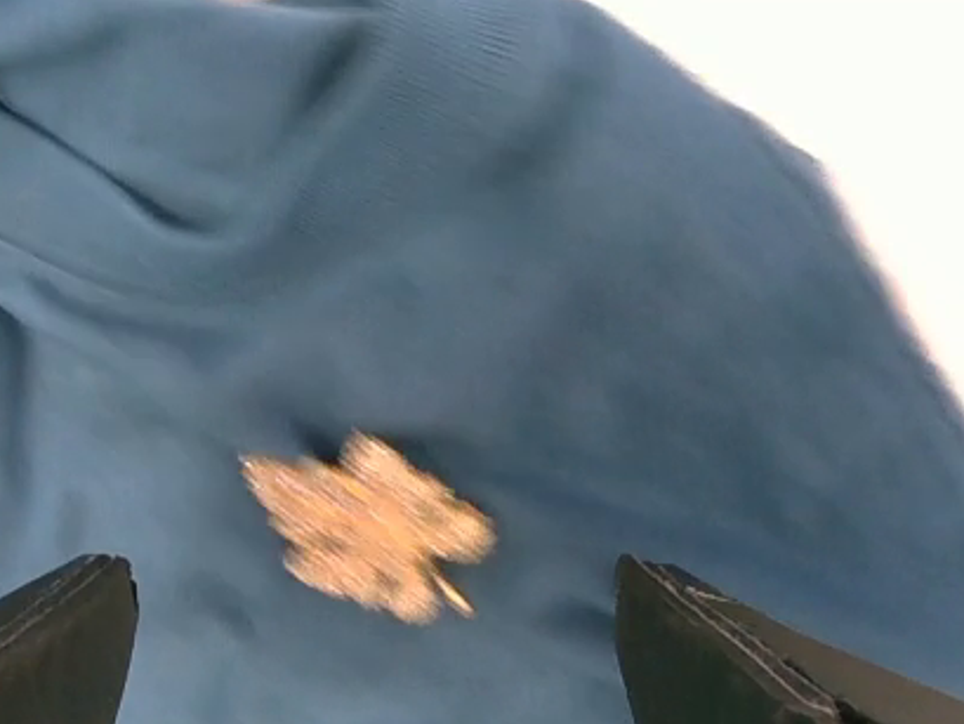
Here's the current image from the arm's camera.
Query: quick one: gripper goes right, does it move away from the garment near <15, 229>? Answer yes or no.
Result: Yes.
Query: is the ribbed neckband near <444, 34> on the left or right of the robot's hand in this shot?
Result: Right.
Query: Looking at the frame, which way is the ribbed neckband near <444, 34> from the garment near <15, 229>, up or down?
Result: Up.
